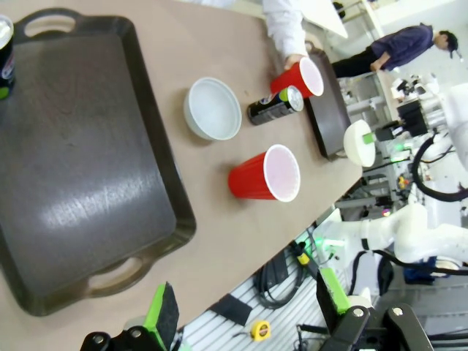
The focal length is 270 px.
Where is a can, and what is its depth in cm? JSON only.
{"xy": [281, 104], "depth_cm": 48.6}
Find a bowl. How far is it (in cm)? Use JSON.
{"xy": [212, 107], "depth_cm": 47.9}
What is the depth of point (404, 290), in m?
2.812
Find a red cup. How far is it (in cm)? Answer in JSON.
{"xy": [304, 76], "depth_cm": 55.9}
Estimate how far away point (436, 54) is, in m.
2.283
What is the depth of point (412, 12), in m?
2.200
